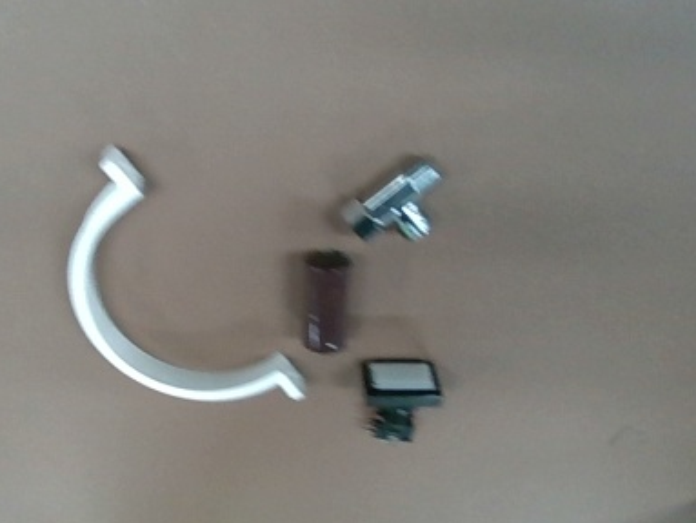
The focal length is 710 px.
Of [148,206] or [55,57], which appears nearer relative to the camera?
[55,57]

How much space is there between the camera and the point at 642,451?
1.795 feet

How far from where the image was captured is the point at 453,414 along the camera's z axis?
0.513 metres

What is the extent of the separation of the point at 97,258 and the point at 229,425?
155mm

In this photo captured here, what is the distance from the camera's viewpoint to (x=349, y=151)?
0.422m

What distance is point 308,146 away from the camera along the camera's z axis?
41.8 cm

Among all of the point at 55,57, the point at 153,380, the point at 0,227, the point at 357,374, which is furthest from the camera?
the point at 357,374

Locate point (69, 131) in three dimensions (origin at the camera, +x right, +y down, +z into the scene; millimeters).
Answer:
(-161, -76, 398)

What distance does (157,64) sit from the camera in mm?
389

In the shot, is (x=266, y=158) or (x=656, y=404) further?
(x=656, y=404)

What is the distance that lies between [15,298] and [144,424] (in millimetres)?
128

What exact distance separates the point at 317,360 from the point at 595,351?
0.629ft

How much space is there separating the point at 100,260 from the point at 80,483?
19.1 centimetres

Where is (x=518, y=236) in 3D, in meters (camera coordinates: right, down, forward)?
(0.105, -0.014, 0.458)

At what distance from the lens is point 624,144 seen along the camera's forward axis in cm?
44.0

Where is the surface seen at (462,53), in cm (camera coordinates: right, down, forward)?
(6.2, -11.4, 40.7)

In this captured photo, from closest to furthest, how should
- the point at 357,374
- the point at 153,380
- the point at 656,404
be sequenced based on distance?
the point at 153,380
the point at 357,374
the point at 656,404

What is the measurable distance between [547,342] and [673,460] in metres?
0.159

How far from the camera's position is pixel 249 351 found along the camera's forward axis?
0.472m

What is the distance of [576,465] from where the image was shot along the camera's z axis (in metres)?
0.546

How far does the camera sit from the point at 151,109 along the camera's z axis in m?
0.399

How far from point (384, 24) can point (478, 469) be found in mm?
329

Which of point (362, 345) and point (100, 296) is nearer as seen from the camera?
point (100, 296)
